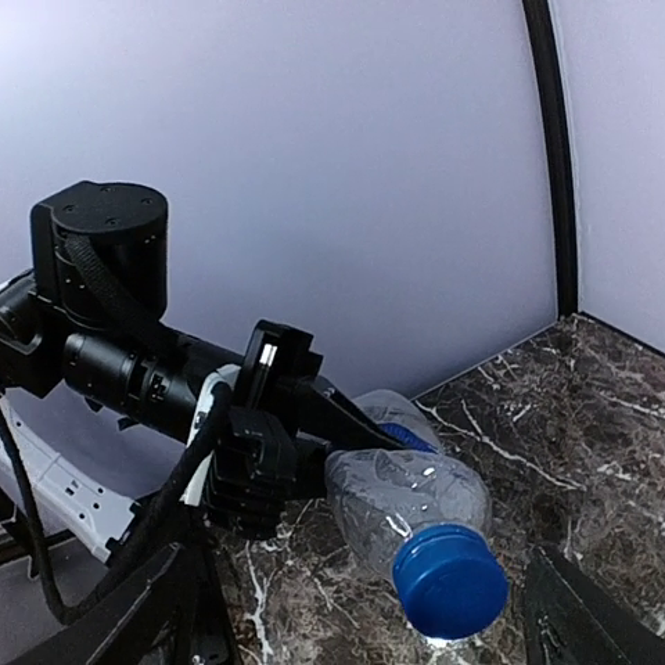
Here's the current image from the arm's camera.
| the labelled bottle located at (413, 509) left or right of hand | Right |
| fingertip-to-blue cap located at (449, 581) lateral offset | Right: 2.4 centimeters |
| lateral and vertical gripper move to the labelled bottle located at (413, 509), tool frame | Right: 1.8 centimeters / down: 3.0 centimeters |
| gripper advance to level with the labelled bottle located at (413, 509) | 4.8 centimeters |
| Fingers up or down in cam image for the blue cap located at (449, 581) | Down |
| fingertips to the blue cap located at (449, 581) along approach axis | 1.2 centimeters |
